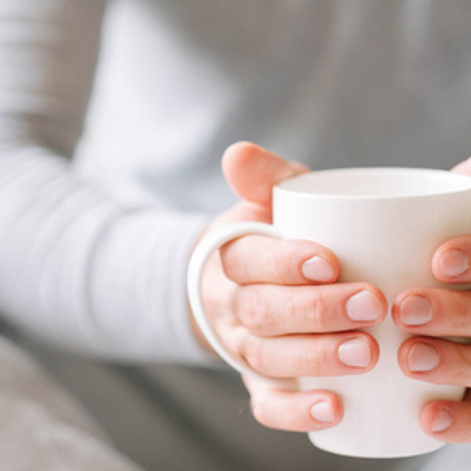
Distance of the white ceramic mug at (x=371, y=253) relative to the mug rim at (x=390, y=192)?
67 millimeters
